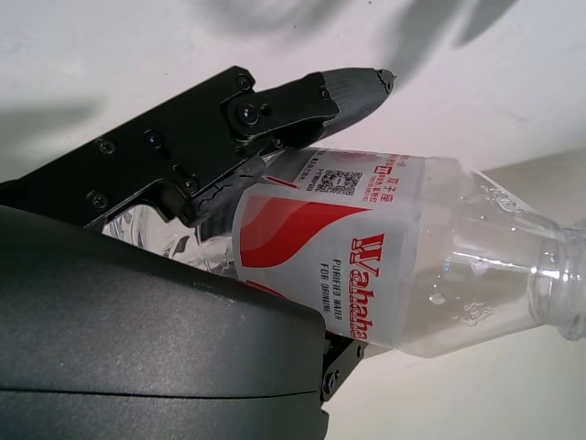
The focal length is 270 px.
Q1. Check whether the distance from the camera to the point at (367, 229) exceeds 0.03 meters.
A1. yes

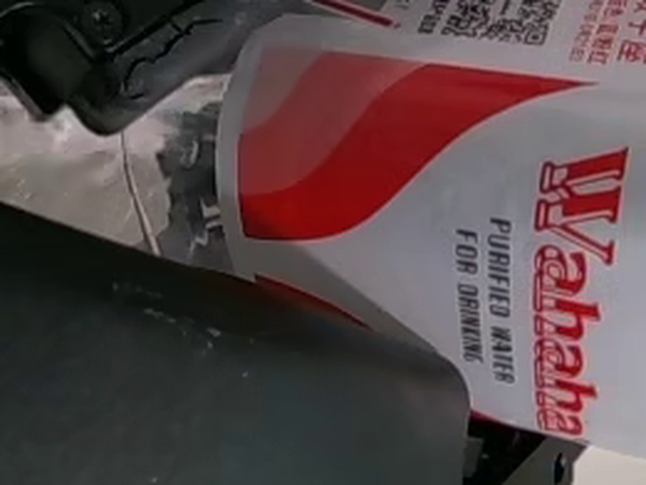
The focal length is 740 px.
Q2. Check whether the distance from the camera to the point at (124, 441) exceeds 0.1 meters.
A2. no

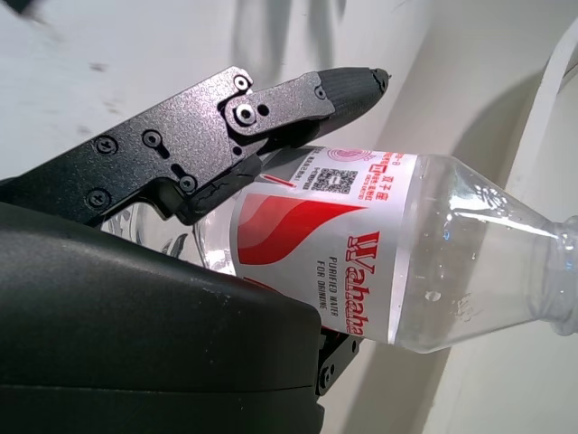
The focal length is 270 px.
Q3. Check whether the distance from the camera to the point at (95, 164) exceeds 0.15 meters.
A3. no

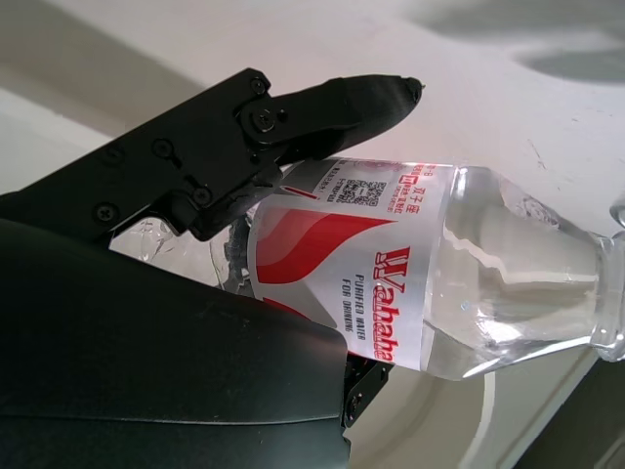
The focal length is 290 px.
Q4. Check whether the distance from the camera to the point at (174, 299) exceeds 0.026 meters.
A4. yes

